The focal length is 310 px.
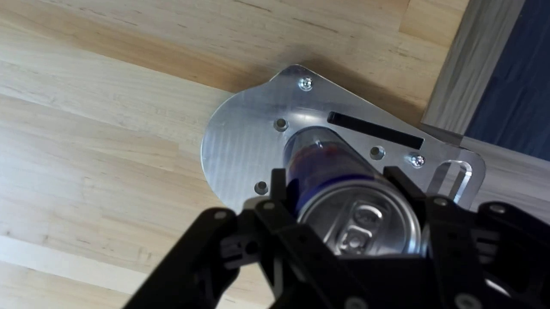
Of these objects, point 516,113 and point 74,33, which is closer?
point 74,33

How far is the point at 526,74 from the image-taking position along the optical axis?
1008mm

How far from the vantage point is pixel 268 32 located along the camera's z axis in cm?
30.7

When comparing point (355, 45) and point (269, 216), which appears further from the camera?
point (355, 45)

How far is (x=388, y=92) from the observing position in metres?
0.318

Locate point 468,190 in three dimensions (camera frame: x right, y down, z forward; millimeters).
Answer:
(196, 41, 323)

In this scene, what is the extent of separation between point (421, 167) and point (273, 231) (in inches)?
10.12

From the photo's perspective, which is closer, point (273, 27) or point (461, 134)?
point (273, 27)

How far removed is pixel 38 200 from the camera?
356 mm

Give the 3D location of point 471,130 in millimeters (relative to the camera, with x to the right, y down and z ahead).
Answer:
(651, -69, 1057)

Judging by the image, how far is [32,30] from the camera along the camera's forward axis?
311mm

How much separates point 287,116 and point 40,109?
0.261 m

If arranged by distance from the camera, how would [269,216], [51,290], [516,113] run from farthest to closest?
[516,113] → [51,290] → [269,216]

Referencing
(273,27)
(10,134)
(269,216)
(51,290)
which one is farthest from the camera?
(51,290)

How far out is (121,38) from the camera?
311 millimetres

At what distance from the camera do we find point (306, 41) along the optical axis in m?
0.308

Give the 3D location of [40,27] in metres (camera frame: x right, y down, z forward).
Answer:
(-0.235, -0.123, 0.311)

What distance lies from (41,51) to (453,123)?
1112 mm

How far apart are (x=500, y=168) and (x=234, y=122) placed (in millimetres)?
1126

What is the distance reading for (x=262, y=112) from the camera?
30.6 centimetres

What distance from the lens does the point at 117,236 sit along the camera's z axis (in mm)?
364

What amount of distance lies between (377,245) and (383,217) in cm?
1.3

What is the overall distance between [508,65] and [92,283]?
1228 mm
